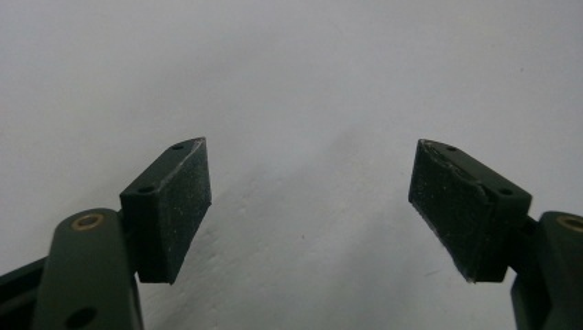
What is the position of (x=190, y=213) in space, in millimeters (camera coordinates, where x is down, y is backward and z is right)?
(15, -89, -30)

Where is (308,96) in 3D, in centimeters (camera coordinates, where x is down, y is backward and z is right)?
(-3.4, -14.9, 0.8)

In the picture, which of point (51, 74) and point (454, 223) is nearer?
point (454, 223)

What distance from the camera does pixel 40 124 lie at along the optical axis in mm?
131

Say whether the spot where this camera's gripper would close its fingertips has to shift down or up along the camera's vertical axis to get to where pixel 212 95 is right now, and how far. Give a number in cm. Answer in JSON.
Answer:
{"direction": "up", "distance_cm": 2.9}

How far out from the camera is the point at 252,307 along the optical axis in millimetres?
114

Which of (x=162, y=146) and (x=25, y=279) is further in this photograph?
(x=162, y=146)

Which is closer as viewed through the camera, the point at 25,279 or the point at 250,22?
the point at 25,279

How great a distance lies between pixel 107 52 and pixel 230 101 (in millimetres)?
66

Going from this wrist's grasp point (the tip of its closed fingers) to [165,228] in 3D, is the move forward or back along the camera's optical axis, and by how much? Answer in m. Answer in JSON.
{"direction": "back", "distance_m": 0.034}

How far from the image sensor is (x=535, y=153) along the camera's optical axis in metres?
0.151

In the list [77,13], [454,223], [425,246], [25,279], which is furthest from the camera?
[77,13]

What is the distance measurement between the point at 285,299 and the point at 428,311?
5.8 cm

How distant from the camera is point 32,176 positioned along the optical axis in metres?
0.123

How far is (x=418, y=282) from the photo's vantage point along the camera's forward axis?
0.123 metres

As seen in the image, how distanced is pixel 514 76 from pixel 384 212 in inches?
4.57

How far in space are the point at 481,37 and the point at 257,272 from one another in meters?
0.182

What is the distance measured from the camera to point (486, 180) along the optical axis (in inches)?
3.01

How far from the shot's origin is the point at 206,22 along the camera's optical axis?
0.160 meters

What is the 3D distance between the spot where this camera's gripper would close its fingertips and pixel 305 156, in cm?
3.0

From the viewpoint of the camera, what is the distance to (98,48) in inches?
5.80

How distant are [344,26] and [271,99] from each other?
0.064 meters

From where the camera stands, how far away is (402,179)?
5.46 inches

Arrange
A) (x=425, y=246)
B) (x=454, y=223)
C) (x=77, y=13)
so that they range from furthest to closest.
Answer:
1. (x=77, y=13)
2. (x=425, y=246)
3. (x=454, y=223)

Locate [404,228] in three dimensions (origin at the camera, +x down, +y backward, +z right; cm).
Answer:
(2.8, -13.0, 5.0)

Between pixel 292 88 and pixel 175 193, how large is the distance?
9.0cm

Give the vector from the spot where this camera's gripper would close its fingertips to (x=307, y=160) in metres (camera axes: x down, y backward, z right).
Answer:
(0.002, -0.030, 0.002)
